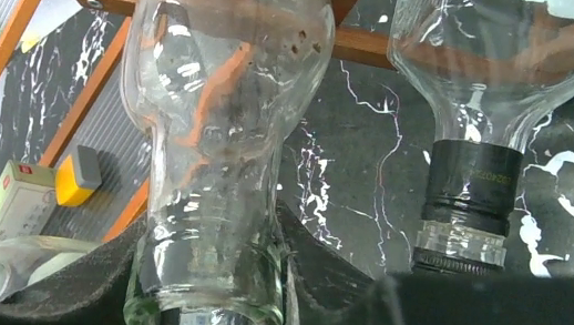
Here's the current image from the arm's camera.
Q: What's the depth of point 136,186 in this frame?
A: 409 millimeters.
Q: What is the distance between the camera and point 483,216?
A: 162 millimeters.
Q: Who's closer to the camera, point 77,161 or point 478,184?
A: Point 478,184.
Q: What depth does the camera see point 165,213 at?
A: 107 millimeters.
